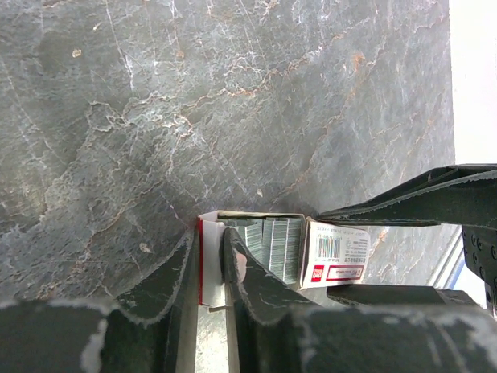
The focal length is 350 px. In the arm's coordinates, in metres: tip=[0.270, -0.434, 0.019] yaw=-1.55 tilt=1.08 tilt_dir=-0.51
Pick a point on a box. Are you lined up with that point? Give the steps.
Box: pixel (334, 245)
Going straight down, the gripper lands at: (196, 235)
Offset right in the picture ≈ 0.091 m
Offset up in the picture ≈ -0.014 m
Picture right, in the arm's axes = (cos(yaw), sin(yaw)) = (cos(-1.55), sin(-1.55)) = (0.021, -1.000)
Picture up, in the arm's axes = (-sin(yaw), cos(yaw)) = (1.000, 0.021)
Move = offset right × picture right + offset up × picture up = 0.091 × (0.021, -1.000) + (-0.014) × (1.000, 0.021) = (-0.012, -0.091) m
Target = tip + move = (0.270, -0.434) + (-0.012, -0.091) = (0.258, -0.525) m
Length of the move = √((-0.012)² + (-0.091)²) = 0.092 m
Lined up (within 0.02 m)? 0.092 ≥ 0.02, so no
